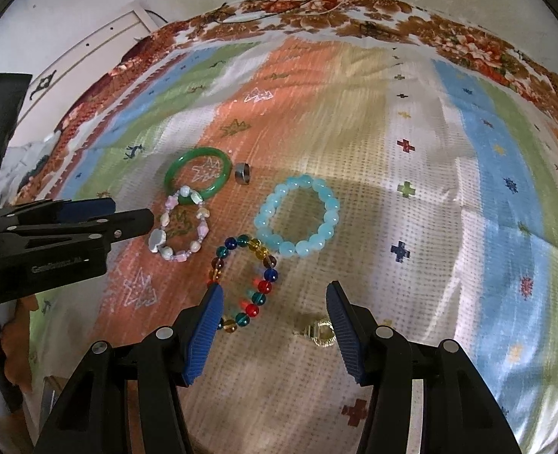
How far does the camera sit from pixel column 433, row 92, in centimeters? I'd say 24.7 centimeters.
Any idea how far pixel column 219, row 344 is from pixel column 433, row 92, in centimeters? Best guess: 40.2 centimeters.
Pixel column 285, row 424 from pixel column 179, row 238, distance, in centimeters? ~16.9 centimeters
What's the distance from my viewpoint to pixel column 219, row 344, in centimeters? 14.4 centimeters.
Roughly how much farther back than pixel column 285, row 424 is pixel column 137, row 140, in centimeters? It's 17.5 centimeters farther away.
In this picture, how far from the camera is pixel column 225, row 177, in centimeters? Maybe 21.8 centimeters.
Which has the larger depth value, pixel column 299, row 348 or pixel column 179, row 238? pixel column 179, row 238
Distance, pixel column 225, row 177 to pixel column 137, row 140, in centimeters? roughly 19.2 centimeters
